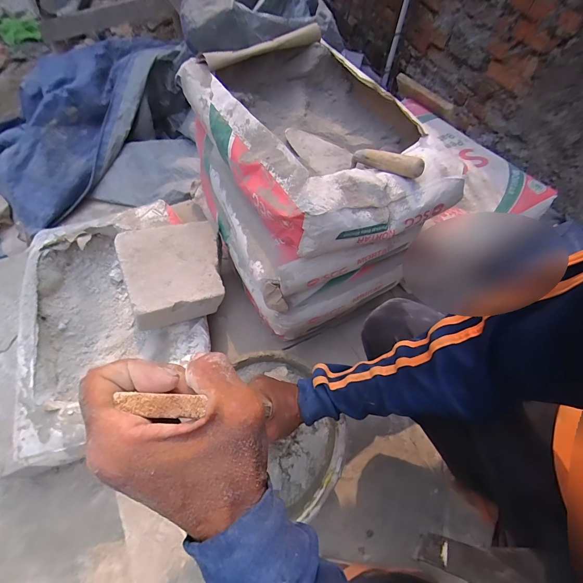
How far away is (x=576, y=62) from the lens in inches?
35.44

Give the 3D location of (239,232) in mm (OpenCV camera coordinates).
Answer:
(-103, -118, 640)

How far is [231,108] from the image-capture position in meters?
0.62

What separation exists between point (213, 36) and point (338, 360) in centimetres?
134.5

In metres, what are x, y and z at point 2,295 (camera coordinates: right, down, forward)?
(-0.828, 0.011, 0.922)

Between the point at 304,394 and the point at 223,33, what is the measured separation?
138.7cm

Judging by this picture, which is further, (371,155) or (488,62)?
(488,62)

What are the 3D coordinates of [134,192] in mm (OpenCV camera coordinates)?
(-686, -430, 1399)

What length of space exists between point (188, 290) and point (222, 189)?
232 millimetres

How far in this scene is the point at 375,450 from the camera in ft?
2.34

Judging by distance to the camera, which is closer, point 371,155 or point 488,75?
point 371,155

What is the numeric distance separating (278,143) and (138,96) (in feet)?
4.19

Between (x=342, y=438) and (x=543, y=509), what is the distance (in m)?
0.27

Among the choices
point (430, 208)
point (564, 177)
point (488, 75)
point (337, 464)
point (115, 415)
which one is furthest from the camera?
point (488, 75)

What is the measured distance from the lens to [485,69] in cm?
115.5

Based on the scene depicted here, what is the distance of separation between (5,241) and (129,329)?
33.59 inches

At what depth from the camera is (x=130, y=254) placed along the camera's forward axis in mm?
672

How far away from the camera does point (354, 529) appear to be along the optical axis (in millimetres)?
638

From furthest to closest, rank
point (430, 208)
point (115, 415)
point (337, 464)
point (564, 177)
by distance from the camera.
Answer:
1. point (564, 177)
2. point (430, 208)
3. point (337, 464)
4. point (115, 415)

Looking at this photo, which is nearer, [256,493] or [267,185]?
[256,493]

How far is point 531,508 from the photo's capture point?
0.34 meters

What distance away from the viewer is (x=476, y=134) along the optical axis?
1274mm

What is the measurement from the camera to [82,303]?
81.7cm
